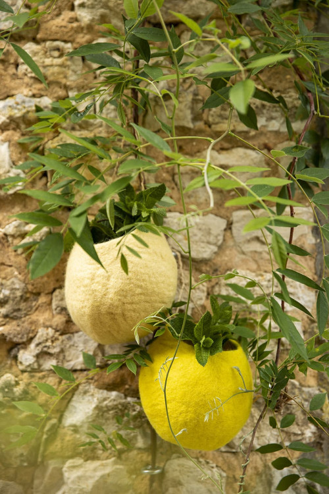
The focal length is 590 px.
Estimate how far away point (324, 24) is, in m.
1.09
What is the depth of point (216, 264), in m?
1.07
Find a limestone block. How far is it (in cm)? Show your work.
Location: (56, 350)
Opposite edges: (17, 356), (97, 346)
Span in pixels = √((97 − 17)² + (356 − 346)²) = 81 px
Actual span ≈ 14.0 cm
Distance = focal length × actual span ÷ span in pixels = 590 × 14.0 ÷ 81 = 102.0 cm
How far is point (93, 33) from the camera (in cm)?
104.5
